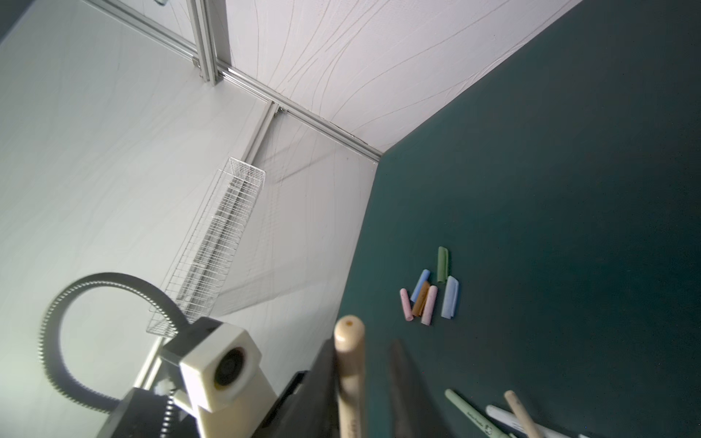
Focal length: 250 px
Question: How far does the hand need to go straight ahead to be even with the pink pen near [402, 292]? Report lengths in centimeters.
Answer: About 29.4 cm.

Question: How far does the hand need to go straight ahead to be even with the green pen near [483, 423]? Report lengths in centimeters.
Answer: About 7.7 cm.

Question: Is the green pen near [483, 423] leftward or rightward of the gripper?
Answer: Right.

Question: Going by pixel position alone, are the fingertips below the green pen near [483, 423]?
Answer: No.

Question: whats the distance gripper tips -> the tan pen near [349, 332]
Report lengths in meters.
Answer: About 0.020 m.

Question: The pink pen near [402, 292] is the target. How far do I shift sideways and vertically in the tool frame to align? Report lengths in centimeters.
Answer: 8.0 cm right, then 25.6 cm down.

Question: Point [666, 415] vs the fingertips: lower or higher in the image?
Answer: Lower.

